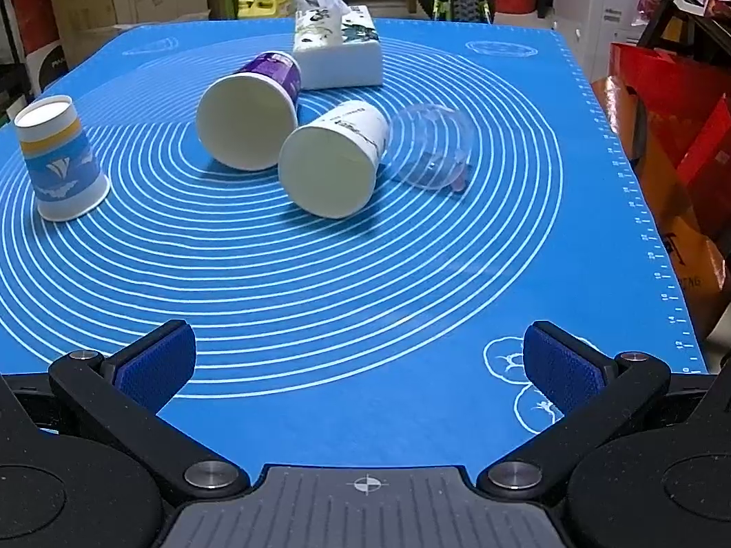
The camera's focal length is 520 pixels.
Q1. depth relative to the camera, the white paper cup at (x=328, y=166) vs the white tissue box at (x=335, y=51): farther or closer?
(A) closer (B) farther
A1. (A)

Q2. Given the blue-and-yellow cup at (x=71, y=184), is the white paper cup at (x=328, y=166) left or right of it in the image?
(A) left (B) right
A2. (B)

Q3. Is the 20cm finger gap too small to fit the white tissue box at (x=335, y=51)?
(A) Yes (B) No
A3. (B)

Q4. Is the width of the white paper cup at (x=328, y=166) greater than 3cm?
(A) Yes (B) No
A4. (A)

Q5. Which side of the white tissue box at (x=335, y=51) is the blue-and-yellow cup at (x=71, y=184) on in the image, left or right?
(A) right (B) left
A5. (B)

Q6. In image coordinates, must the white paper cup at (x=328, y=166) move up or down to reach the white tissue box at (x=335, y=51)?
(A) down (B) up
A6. (B)

